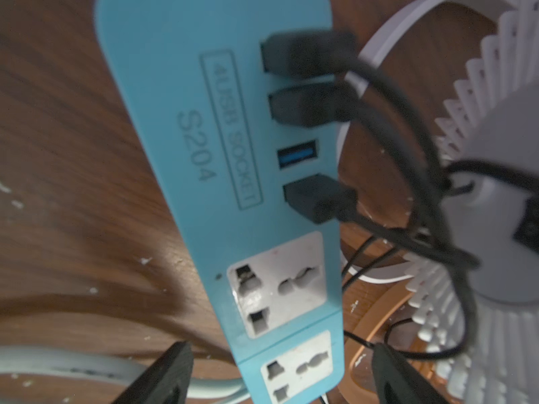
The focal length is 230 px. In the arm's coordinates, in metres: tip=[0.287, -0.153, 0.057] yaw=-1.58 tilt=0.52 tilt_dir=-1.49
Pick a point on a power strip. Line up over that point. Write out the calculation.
Power strip: pixel (182, 49)
Going straight down, the gripper lands at: (279, 337)
Offset right in the image ≈ -0.022 m
Offset up in the image ≈ 0.095 m
Image right, in the arm's axes = (cos(yaw), sin(yaw)) = (cos(-1.58), sin(-1.58)) = (-0.009, -1.000)
Image up, in the arm's axes = (-sin(yaw), cos(yaw)) = (1.000, -0.009)
Move = offset right · image right + offset up · image up = -0.022 · (-0.009, -1.000) + 0.095 · (1.000, -0.009) = (0.095, 0.021) m
Target = tip + move = (0.287, -0.153) + (0.095, 0.021) = (0.382, -0.132) m
Distance to move = √(0.095² + 0.021²) = 0.097 m
Lined up already (within 0.02 m)? 0.097 ≥ 0.02, so no
